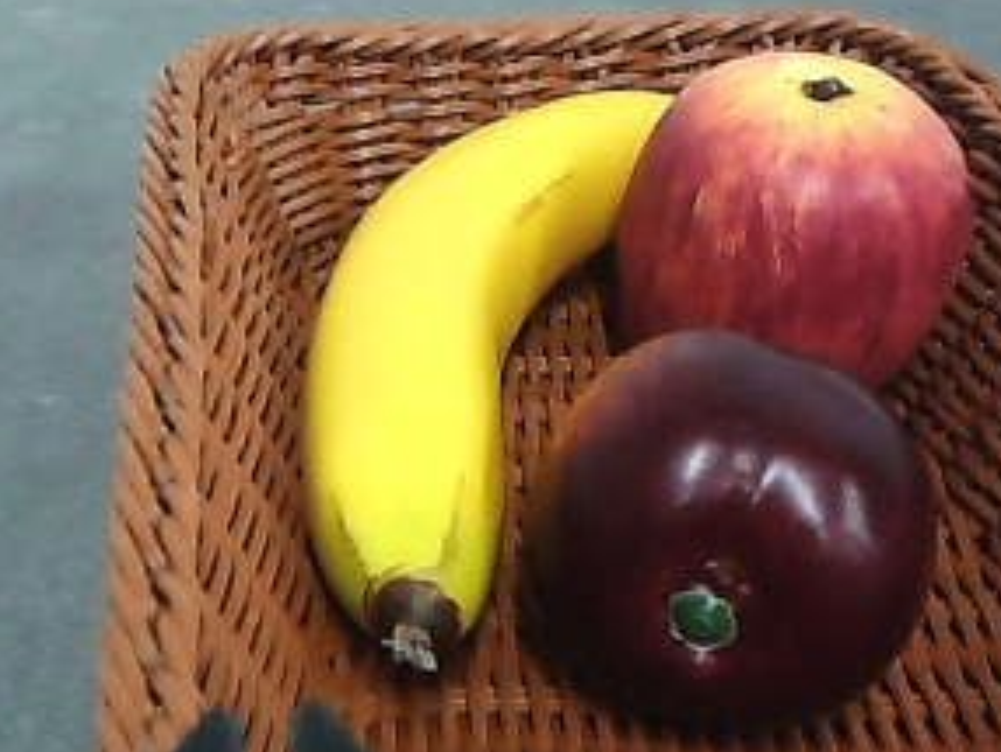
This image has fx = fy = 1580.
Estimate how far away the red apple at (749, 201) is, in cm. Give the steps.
Actual size ~ 6.7 cm
Opposite edges: (631, 180), (969, 240)
Apparent size = sqrt((969 - 631)**2 + (240 - 180)**2) = 343 px
Distance = focal length * actual size / apparent size = 1580 * 6.7 / 343 = 30.9 cm
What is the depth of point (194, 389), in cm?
26.6
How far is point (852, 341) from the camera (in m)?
0.32
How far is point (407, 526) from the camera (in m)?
0.26
